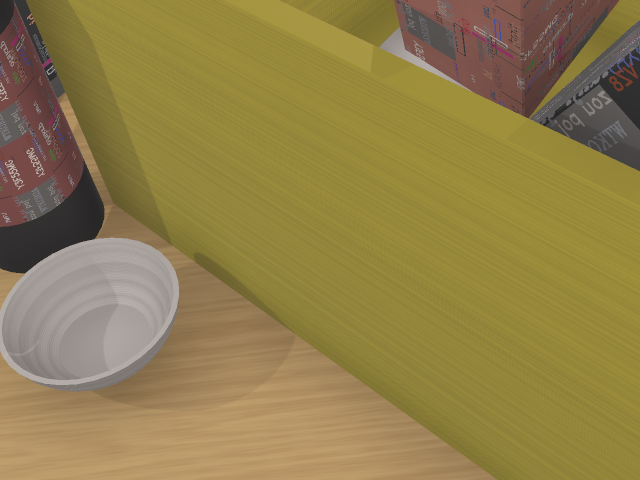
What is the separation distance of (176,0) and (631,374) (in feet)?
0.74

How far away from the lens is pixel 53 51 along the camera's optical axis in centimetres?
58.4

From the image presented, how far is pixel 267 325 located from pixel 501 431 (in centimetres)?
16.3

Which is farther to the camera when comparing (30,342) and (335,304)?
(30,342)

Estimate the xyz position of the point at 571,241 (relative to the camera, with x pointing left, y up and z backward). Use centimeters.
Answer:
(-7.8, 0.0, -34.5)

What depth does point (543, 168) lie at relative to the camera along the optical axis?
0.33 m

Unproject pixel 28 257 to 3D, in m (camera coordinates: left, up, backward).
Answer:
(0.167, -0.010, -0.636)

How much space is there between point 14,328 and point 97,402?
0.06m

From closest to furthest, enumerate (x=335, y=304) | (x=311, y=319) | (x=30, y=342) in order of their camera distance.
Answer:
(x=335, y=304) < (x=311, y=319) < (x=30, y=342)

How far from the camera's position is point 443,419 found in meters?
0.51

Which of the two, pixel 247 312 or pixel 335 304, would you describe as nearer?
pixel 335 304

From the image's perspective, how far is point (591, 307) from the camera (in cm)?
36.0

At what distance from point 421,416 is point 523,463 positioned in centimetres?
6.6

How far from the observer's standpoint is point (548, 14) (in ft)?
1.32

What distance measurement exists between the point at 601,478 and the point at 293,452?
161 millimetres

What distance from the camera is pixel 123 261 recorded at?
60.9cm

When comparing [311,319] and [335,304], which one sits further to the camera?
[311,319]

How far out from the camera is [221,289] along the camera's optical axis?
0.61 meters

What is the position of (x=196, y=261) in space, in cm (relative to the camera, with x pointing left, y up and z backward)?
(7.0, -1.2, -62.7)

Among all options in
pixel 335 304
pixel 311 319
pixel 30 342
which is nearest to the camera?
pixel 335 304

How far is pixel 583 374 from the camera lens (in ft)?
1.28

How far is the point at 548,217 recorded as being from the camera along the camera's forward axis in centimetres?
34.6

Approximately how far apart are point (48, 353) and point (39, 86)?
14.2 cm
